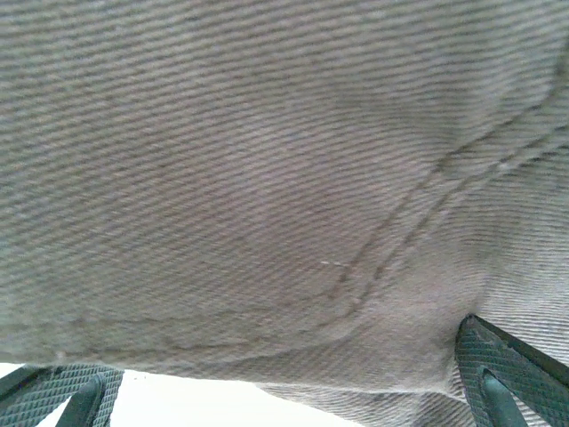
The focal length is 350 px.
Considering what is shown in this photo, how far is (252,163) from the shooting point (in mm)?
64

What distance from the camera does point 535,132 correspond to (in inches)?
2.67

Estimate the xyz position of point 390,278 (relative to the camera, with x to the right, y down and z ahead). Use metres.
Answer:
(0.023, 0.014, 0.076)

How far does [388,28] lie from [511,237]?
0.06 metres

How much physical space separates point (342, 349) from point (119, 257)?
54mm

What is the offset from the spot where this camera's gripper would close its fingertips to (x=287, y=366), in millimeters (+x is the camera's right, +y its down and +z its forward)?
(-1, 1, -15)

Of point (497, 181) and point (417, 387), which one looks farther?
point (417, 387)

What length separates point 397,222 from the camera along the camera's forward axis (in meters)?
0.07

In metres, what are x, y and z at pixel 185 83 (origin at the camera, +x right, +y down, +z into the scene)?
(-0.016, -0.022, 0.058)

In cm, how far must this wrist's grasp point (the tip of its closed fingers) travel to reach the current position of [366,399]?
3.1

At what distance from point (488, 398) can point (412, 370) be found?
0.058 ft

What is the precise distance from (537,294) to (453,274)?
0.03 metres

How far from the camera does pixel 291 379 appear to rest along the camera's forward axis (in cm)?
8.0

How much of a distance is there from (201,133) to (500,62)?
0.05 metres

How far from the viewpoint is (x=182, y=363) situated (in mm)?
72

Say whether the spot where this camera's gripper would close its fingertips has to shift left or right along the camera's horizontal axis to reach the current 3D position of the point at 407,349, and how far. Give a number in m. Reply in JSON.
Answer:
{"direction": "right", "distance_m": 0.031}

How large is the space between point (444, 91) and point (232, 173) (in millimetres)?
41

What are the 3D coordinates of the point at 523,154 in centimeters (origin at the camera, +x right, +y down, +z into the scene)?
(4.8, -1.3, 7.0)

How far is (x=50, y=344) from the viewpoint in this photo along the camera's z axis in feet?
0.22

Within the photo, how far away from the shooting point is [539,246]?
8.0 cm

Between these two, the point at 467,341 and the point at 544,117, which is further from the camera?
the point at 467,341

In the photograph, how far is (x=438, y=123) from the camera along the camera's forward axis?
6.5cm

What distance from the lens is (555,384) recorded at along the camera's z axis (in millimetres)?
61
